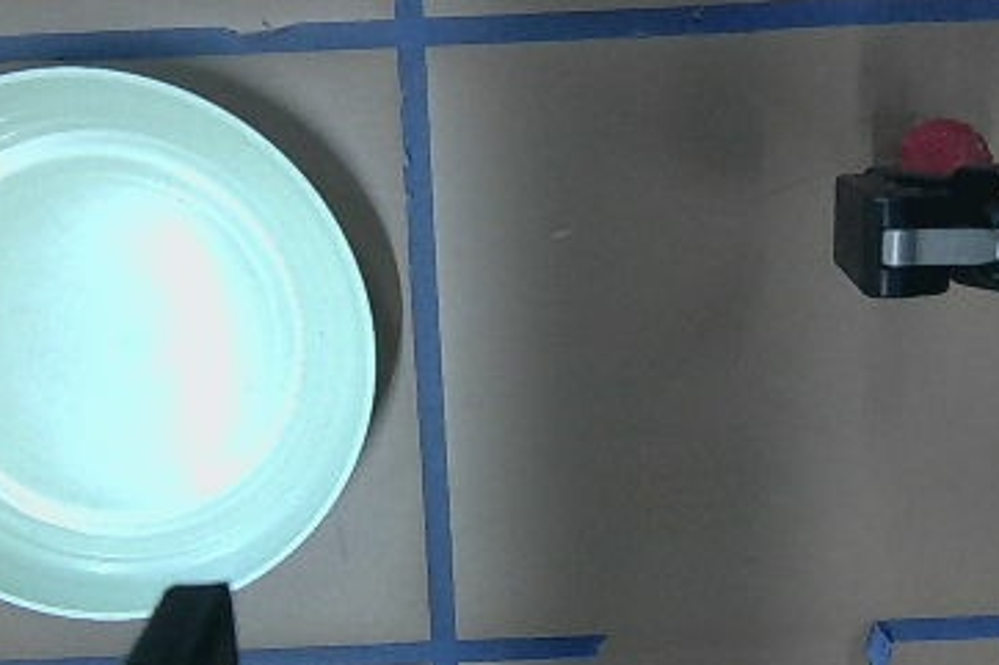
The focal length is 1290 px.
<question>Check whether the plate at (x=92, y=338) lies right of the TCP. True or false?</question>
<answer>false</answer>
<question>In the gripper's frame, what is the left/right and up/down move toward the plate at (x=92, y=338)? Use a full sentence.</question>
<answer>The in-plane displacement from the gripper axis to the plate at (x=92, y=338) amounts to 17.6 cm left and 3.8 cm down.</answer>
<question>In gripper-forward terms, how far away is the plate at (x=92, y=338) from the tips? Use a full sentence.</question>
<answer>The fingertips would draw even with the plate at (x=92, y=338) after a forward move of 30.6 cm.</answer>
